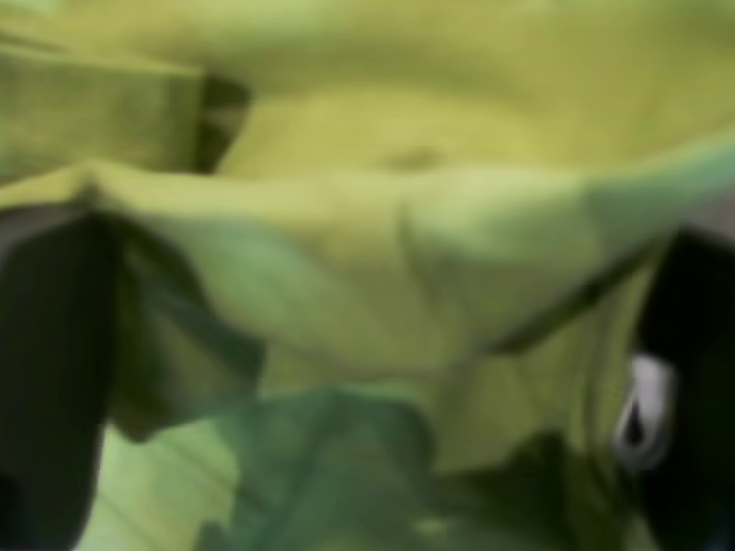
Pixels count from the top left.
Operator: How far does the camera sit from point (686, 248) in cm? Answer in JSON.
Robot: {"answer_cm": 8.3}
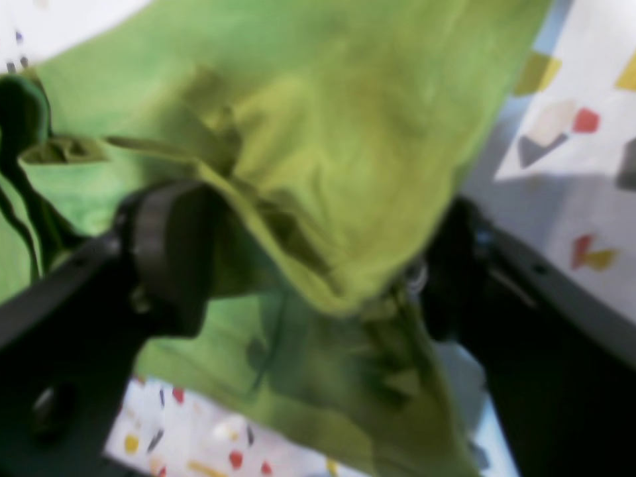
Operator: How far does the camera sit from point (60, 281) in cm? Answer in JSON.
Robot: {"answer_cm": 6.7}
